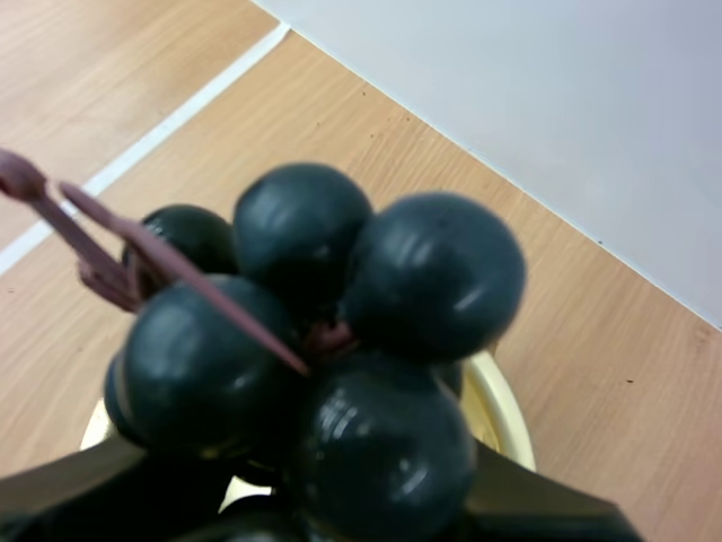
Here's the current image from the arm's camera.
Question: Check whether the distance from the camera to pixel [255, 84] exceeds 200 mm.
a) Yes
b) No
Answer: a)

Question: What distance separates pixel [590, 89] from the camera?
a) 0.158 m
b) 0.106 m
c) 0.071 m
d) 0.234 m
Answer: d)

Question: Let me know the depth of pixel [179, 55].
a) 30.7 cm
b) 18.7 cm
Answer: a)

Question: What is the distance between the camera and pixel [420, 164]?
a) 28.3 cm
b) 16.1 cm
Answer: a)

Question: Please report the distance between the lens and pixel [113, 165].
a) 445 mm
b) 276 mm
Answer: b)

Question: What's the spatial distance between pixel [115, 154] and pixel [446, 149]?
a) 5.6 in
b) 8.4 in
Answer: b)

